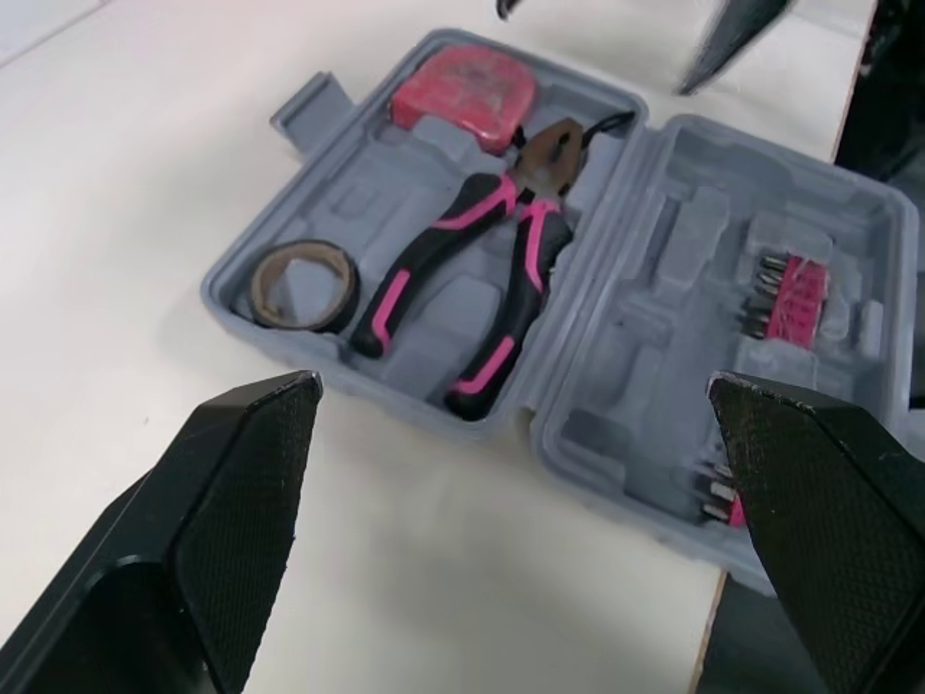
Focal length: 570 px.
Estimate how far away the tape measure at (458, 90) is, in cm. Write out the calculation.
Physical size: about 6.0 cm
Endpoints: (408, 77), (528, 110)
Size in pixels = sqrt((528 - 408)^2 + (110 - 77)^2) = 124 px
Depth = focal length * physical size / size in pixels = 570 * 6.0 / 124 = 27.6 cm
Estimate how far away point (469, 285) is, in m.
0.230
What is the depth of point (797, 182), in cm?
26.1
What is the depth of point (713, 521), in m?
0.176
